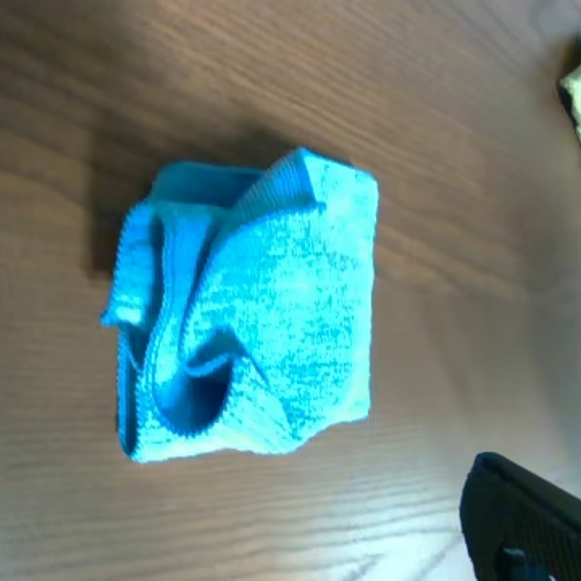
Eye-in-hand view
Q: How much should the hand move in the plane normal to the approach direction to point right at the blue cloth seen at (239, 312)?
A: Right by 10 mm, then down by 29 mm.
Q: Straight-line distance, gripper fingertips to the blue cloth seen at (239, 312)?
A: 120 mm.
